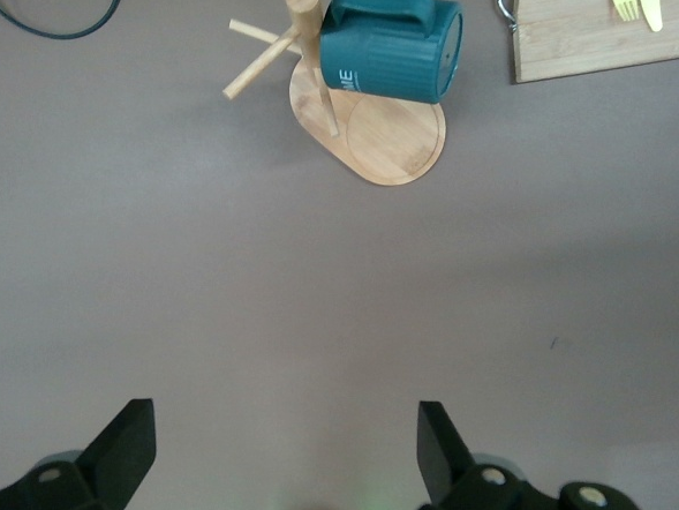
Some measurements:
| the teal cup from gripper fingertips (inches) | 11.3 |
